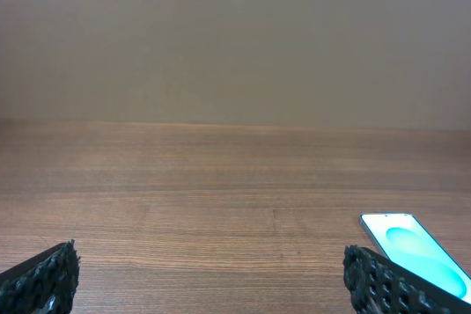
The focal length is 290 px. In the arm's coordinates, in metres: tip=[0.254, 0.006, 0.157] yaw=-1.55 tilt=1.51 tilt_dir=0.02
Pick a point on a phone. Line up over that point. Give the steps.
Phone: at (401, 237)
Where the gripper would land: below the picture
Offset right in the picture ≈ 0.223 m
Offset up in the picture ≈ 0.176 m
Picture right, in the arm's axes = (cos(yaw), sin(yaw)) = (cos(-1.55), sin(-1.55)) = (0.021, -1.000)
Picture up, in the arm's axes = (-sin(yaw), cos(yaw)) = (1.000, 0.021)
Move = offset right · picture right + offset up · picture up = 0.223 · (0.021, -1.000) + 0.176 · (1.000, 0.021) = (0.181, -0.219) m
New position = tip + move = (0.254, 0.006) + (0.181, -0.219) = (0.435, -0.213) m
Length of the move = √(0.181² + (-0.219)²) = 0.284 m
Lined up before the move (within 0.02 m)? 0.284 ≥ 0.02, so no
